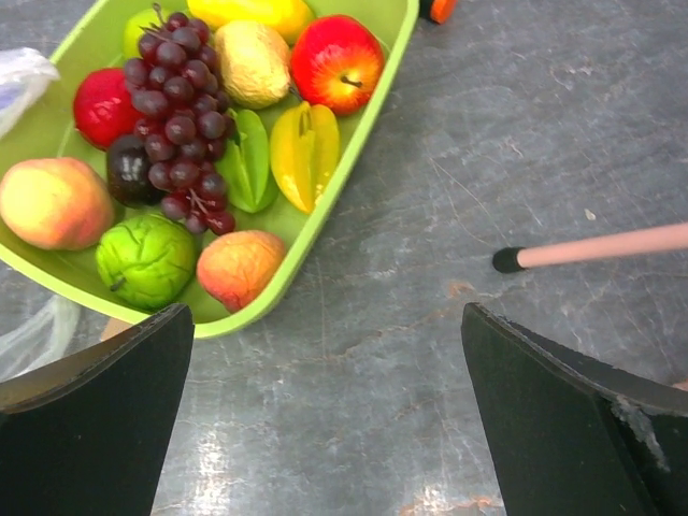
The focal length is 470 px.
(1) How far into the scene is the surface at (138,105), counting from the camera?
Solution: 34.5 centimetres, roughly.
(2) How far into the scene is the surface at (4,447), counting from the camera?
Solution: 6.3 centimetres, roughly.
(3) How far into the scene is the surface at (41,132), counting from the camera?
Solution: 38.7 centimetres, roughly.
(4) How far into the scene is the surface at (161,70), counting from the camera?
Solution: 34.3 centimetres, roughly.
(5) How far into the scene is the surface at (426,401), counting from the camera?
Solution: 33.3 centimetres, roughly.
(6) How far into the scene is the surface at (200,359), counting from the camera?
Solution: 35.8 centimetres, roughly.
